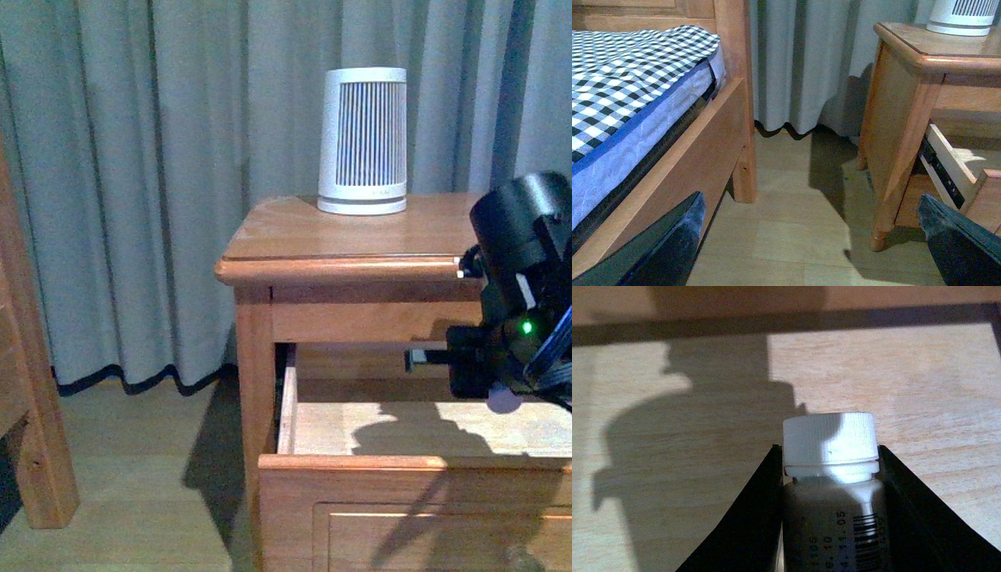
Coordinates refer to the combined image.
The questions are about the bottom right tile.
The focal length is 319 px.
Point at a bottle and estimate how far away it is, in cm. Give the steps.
Pixel: (830, 455)
Edges: (783, 498), (883, 492)
Size in the image = √((883 − 783)² + (498 − 492)²) = 100 px
Actual size ≈ 2.6 cm
Distance = focal length × actual size ÷ size in the image = 319 × 2.6 ÷ 100 = 8.3 cm
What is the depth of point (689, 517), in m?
0.176
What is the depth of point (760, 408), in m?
0.198
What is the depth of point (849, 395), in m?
0.204
